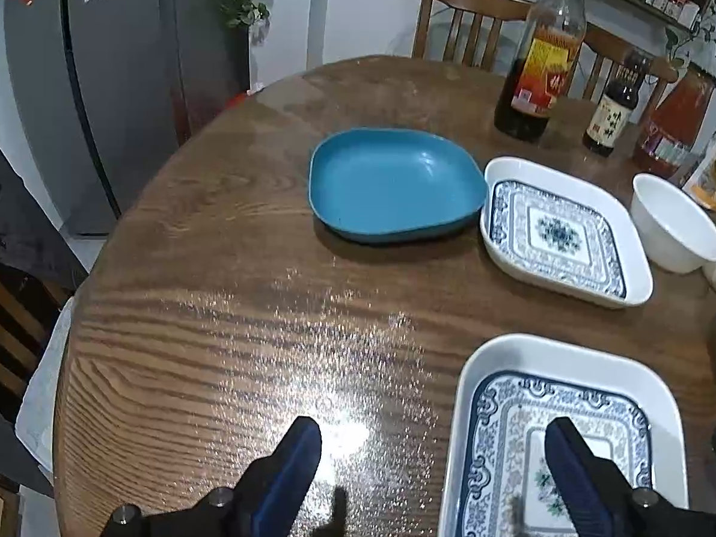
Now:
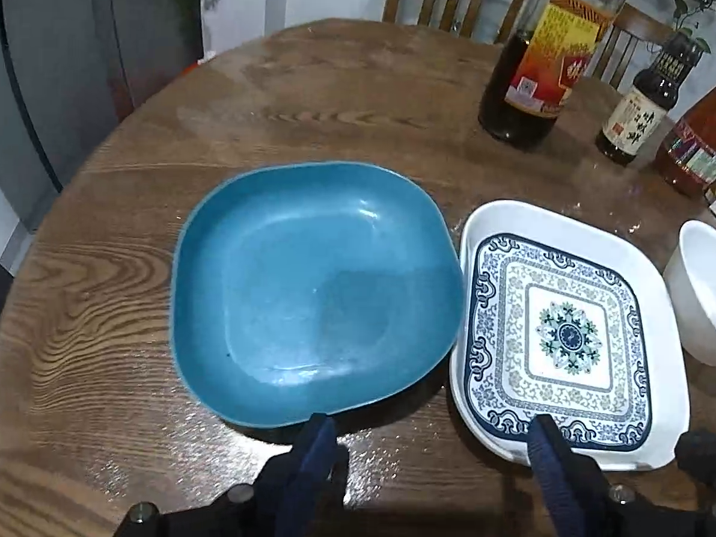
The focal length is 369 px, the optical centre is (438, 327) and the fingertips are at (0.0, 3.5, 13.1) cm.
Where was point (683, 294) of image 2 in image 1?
[640, 214]
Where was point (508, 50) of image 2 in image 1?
[511, 72]
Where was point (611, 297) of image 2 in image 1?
[589, 221]
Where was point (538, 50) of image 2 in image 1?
[531, 70]
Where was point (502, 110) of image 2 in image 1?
[510, 115]
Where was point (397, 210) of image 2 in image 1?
[443, 157]
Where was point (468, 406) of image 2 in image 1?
[492, 249]
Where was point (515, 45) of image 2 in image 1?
[516, 68]
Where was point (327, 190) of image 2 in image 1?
[398, 145]
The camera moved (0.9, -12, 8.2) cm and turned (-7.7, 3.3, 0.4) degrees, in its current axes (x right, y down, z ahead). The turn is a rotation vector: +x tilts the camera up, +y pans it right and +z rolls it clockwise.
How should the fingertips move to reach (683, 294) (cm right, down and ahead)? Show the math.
In image 1: (640, 214)
Lens distortion: too large to triangulate
Depth ≈ 19.5 cm
Right of the camera ≈ 15.5 cm
Down from the camera ≈ -2.1 cm
From the fingertips = (right, down, depth) − fingertips = (15.5, -2.1, 19.5) − (0.0, 3.5, 13.1) = (15.5, -5.6, 6.4) cm
If I closed now, would that point be between the fingertips? no
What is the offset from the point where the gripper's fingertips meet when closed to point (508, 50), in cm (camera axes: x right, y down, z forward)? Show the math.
In image 1: (511, 72)
Lens distortion: too large to triangulate
Depth ≈ 20.9 cm
Right of the camera ≈ 5.1 cm
Down from the camera ≈ -20.1 cm
From the fingertips = (right, down, depth) − fingertips = (5.1, -20.1, 20.9) − (0.0, 3.5, 13.1) = (5.1, -23.6, 7.8) cm
If I closed now, would that point be between the fingertips? no
